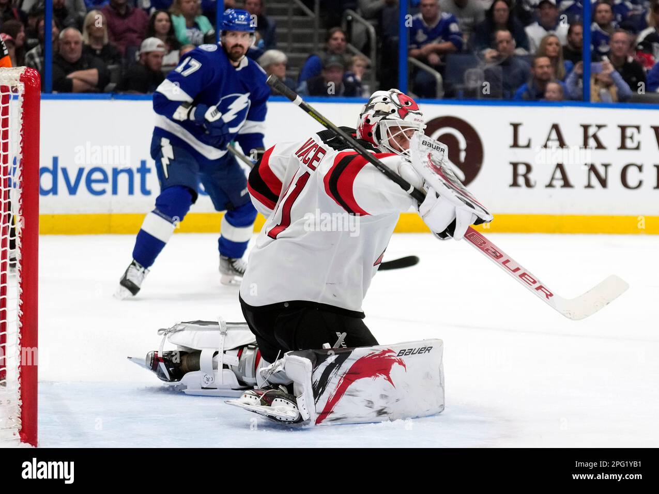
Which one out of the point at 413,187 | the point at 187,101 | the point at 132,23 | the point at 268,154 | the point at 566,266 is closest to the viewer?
the point at 413,187

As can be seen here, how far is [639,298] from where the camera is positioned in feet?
15.8

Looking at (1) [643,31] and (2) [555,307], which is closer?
(2) [555,307]

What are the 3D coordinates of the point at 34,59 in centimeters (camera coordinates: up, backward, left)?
(119, -670, 187)

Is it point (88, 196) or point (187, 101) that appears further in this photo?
point (88, 196)

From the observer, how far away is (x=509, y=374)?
3.28 metres

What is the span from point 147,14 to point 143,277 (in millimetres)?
2795

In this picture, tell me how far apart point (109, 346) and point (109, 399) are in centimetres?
77

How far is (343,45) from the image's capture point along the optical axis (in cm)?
723

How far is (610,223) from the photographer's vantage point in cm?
732

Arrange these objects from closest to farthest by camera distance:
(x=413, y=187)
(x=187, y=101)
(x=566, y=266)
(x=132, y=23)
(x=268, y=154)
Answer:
1. (x=413, y=187)
2. (x=268, y=154)
3. (x=187, y=101)
4. (x=566, y=266)
5. (x=132, y=23)

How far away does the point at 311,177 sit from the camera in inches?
103

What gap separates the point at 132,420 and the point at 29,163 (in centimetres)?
73

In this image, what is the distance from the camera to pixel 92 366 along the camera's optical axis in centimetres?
331

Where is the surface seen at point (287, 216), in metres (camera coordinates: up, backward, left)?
(0.08, -2.73, 0.11)

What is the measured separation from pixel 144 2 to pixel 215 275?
233cm

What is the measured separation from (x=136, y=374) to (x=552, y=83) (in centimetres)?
490

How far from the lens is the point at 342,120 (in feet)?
23.6

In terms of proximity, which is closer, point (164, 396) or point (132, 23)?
point (164, 396)

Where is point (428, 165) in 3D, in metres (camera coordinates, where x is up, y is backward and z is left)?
(0.19, -2.38, -0.22)

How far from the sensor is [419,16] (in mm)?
7229

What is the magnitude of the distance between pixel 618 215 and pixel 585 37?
1.27 metres
